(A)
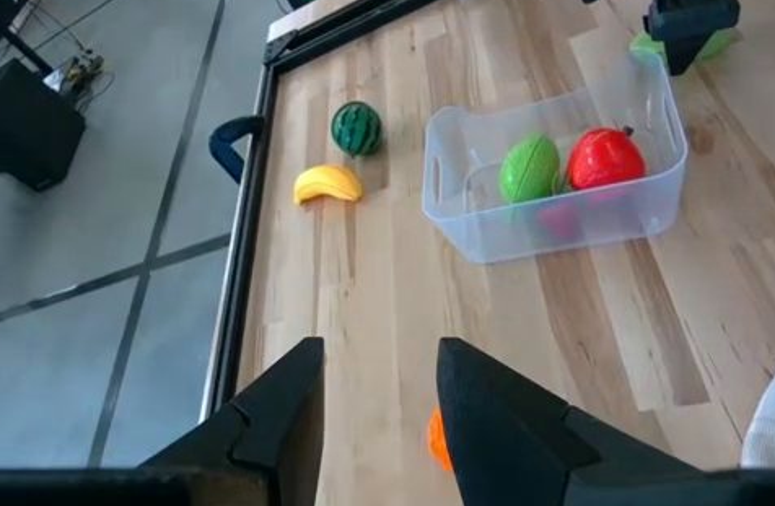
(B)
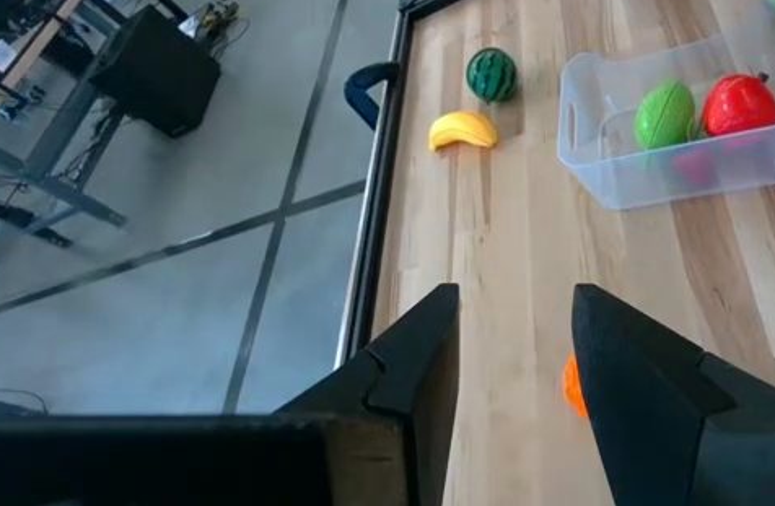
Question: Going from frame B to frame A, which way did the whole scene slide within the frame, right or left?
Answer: left

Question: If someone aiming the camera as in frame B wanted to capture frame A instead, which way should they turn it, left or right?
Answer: right

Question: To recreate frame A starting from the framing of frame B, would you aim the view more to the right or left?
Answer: right

